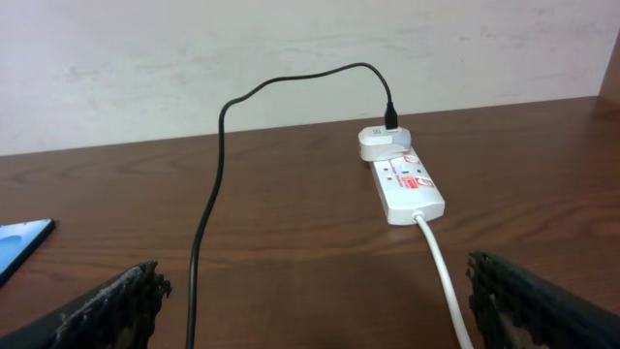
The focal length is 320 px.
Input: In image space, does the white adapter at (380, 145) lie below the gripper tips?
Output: no
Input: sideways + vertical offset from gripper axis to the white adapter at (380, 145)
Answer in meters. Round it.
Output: right 0.09 m / down 0.07 m
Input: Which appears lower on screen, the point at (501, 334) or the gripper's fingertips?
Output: the point at (501, 334)
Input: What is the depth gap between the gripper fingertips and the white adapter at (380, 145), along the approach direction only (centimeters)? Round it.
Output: 32 cm
